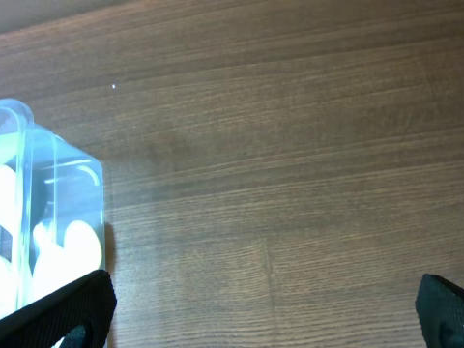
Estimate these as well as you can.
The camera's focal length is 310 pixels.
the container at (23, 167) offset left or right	15.6 cm to the left
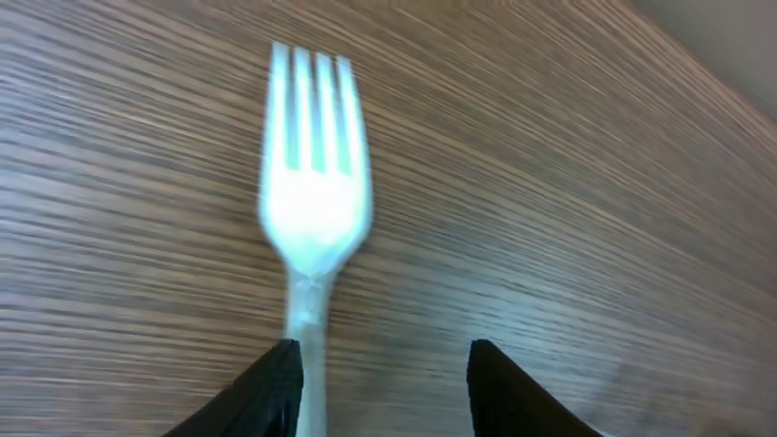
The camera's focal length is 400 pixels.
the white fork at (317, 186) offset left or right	1.9 cm to the left
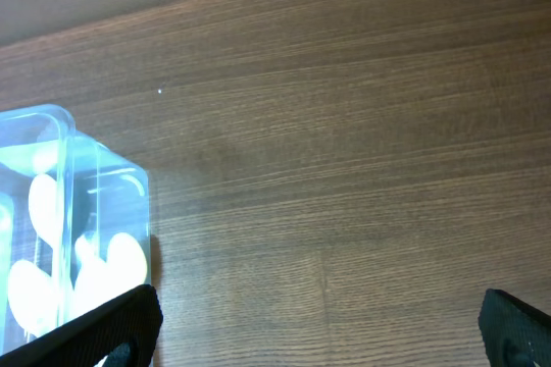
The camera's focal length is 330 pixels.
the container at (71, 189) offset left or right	15.5 cm to the left
